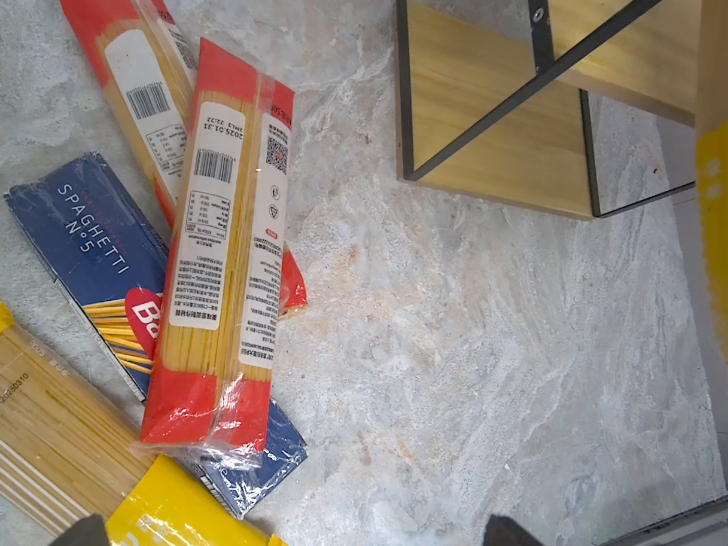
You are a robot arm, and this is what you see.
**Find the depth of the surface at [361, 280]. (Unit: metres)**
about 0.397 metres

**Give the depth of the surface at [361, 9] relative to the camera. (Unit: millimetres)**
about 467 millimetres

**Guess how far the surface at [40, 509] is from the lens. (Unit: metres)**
about 0.215 metres

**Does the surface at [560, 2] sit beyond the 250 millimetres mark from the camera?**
yes

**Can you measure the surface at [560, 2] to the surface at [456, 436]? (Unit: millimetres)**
about 347 millimetres

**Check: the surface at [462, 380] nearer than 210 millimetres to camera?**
no

